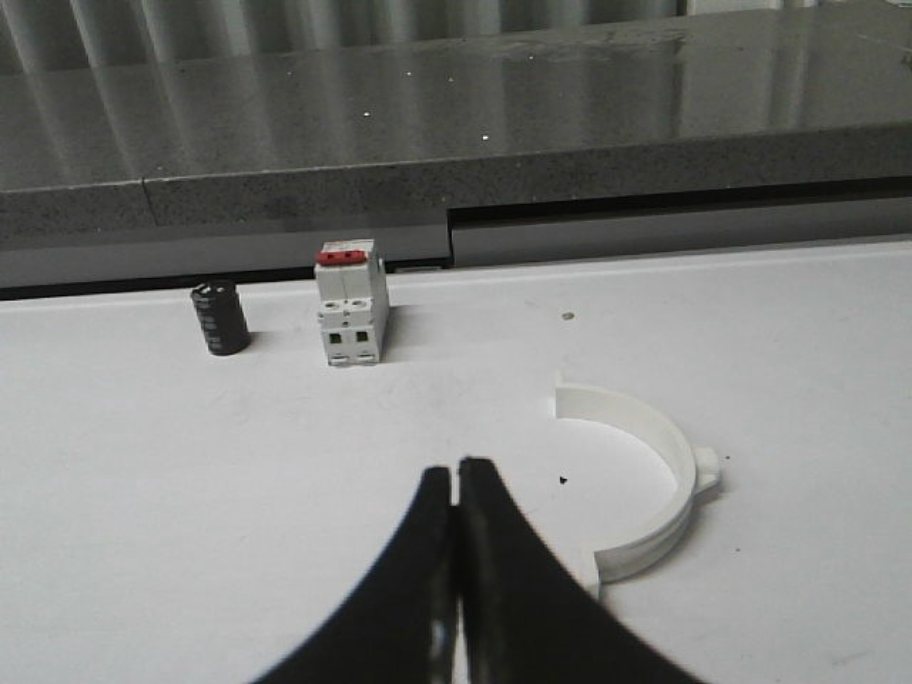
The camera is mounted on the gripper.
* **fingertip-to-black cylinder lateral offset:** Left: 16 centimetres
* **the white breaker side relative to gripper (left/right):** Left
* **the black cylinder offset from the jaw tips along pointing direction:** 35 centimetres
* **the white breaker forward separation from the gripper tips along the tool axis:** 34 centimetres
